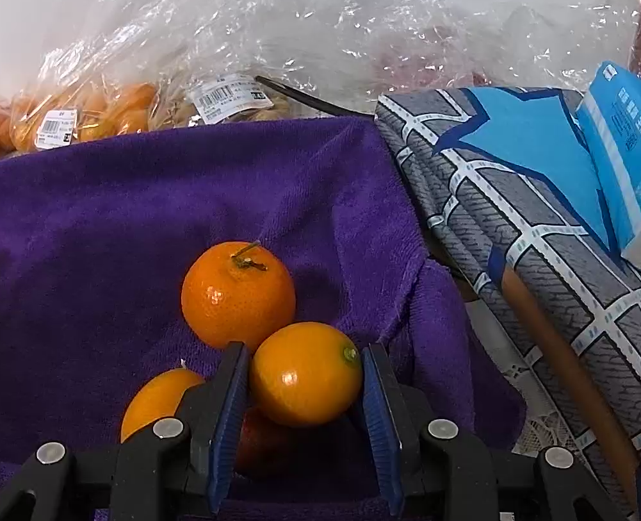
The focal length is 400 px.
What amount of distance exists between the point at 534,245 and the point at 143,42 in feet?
1.109

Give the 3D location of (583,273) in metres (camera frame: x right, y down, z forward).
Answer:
(0.097, 0.005, 0.121)

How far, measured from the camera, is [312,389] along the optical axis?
103 millimetres

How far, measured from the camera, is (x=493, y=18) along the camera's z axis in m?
0.297

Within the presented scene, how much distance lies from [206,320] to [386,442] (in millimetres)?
81

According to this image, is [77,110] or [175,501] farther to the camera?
[77,110]

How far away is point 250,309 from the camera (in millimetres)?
131

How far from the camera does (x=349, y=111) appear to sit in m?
0.252

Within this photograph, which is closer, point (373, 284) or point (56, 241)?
point (373, 284)

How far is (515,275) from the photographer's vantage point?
0.463 feet

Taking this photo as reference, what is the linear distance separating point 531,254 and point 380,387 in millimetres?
80

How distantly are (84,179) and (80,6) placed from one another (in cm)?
21.8

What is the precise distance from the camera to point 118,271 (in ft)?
0.602

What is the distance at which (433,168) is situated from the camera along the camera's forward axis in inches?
6.92

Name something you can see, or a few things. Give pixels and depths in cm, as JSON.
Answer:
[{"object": "glossy orange", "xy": [306, 372], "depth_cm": 10.5}, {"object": "folded checked cloth", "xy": [586, 279], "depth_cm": 11.9}]

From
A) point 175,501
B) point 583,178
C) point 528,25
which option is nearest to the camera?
point 175,501

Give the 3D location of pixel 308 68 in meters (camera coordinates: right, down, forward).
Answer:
(-0.008, -0.141, 0.268)

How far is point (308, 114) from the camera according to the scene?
0.829 feet
